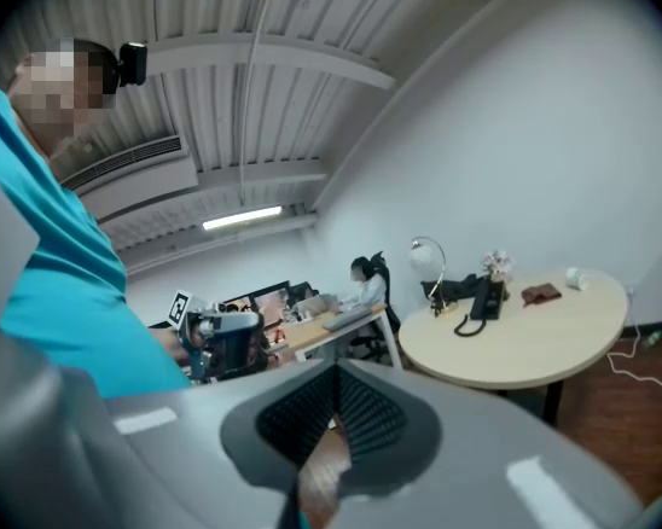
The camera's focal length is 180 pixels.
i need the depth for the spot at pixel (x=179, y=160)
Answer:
about 1.29 metres
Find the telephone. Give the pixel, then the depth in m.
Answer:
(x=486, y=300), 0.57 metres
